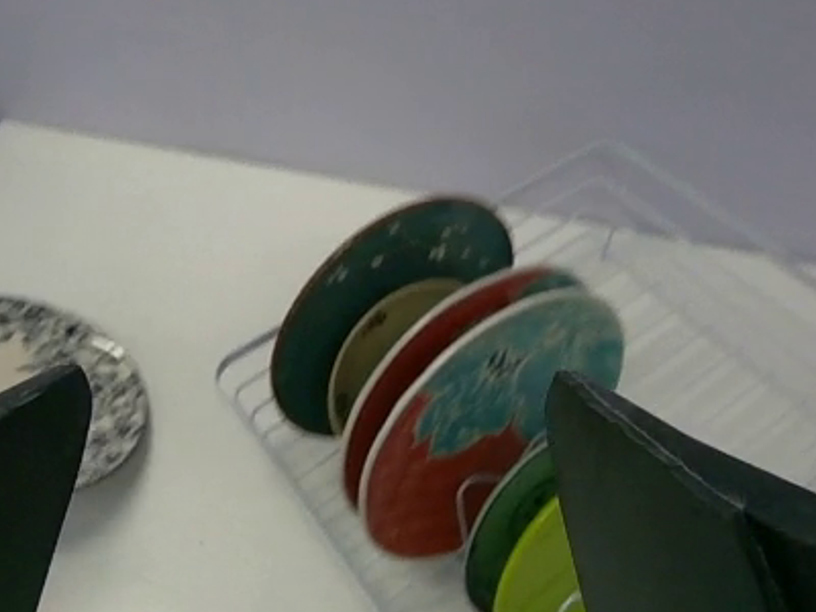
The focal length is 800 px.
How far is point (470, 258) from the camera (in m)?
0.600
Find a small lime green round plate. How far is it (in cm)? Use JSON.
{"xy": [541, 582], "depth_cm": 47.1}
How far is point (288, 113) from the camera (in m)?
0.824
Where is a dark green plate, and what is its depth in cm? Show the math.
Location: (437, 235)
Endpoints: (273, 397), (482, 202)
Size in the image = √((482 − 273)² + (397 − 202)²) = 286 px
Actual size ≈ 19.6 cm
Distance from the camera = focal length × actual size / size in the image = 800 × 19.6 / 286 = 54.8 cm
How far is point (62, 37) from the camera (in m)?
0.867
